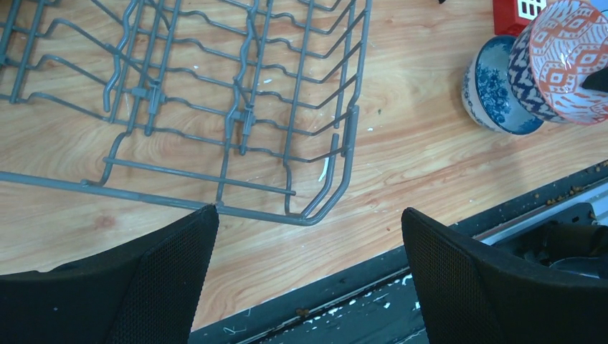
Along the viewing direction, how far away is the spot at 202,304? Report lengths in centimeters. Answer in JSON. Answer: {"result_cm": 27.8}
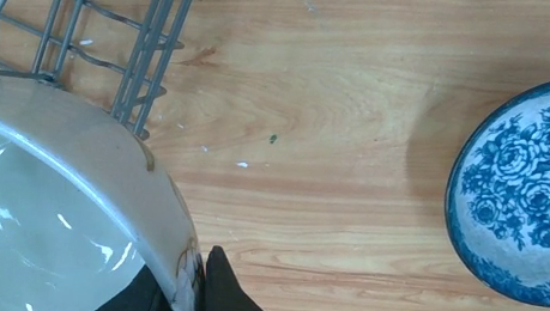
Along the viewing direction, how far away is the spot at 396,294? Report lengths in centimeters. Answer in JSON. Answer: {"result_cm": 34.5}
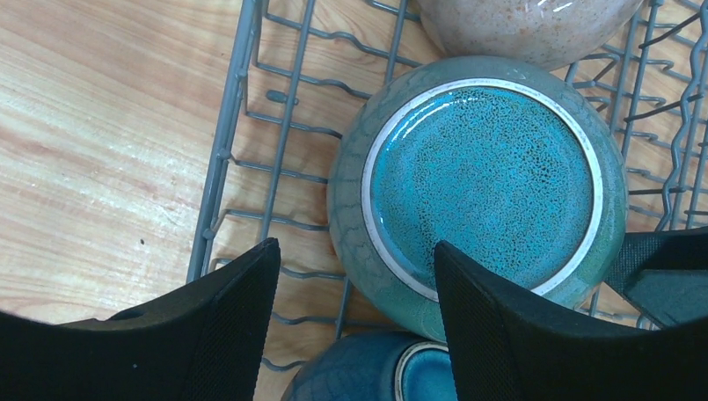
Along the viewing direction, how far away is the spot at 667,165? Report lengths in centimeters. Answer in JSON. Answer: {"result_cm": 31.5}
